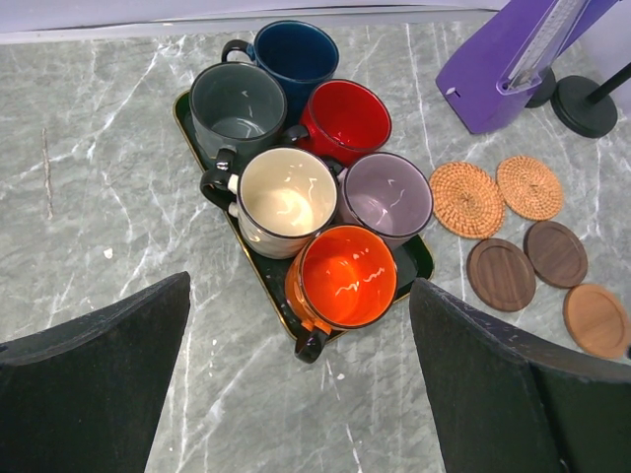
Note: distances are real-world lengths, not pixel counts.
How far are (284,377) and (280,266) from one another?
0.359 ft

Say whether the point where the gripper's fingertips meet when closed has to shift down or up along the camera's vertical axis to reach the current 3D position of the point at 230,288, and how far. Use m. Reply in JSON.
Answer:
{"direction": "down", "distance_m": 0.032}

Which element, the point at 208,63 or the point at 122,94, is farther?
the point at 208,63

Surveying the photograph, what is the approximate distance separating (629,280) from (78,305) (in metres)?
0.650

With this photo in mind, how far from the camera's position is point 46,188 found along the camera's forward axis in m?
0.383

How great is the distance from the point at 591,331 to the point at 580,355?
475 millimetres

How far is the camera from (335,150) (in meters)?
0.362

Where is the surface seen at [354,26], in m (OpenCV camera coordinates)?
(0.058, -0.309, 0.557)

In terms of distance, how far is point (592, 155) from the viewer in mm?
570

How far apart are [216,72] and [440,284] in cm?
32.6

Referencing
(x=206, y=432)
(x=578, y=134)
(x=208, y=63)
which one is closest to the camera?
(x=206, y=432)

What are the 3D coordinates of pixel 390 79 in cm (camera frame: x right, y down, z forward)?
(10.7, -22.2, 53.5)

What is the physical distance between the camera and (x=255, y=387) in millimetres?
361

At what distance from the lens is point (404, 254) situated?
438 millimetres

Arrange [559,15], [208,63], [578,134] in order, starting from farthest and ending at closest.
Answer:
[578,134]
[208,63]
[559,15]

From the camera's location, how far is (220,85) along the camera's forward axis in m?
0.381

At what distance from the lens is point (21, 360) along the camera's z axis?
0.224 feet

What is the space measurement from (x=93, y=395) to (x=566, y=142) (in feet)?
2.186

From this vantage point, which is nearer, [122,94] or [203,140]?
[203,140]

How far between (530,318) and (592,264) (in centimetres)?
13.2

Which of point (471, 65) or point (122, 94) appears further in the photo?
point (471, 65)

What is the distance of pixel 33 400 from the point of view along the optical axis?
0.068 metres

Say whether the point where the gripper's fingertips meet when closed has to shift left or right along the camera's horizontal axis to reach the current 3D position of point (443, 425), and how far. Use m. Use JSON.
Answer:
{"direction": "right", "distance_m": 0.043}

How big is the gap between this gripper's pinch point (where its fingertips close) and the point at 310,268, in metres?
0.243

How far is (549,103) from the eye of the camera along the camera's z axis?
0.589 meters

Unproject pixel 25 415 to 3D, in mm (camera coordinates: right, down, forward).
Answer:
(-50, 31, 66)

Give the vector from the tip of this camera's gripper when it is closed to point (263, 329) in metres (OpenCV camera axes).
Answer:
(-0.044, 0.072, 0.232)
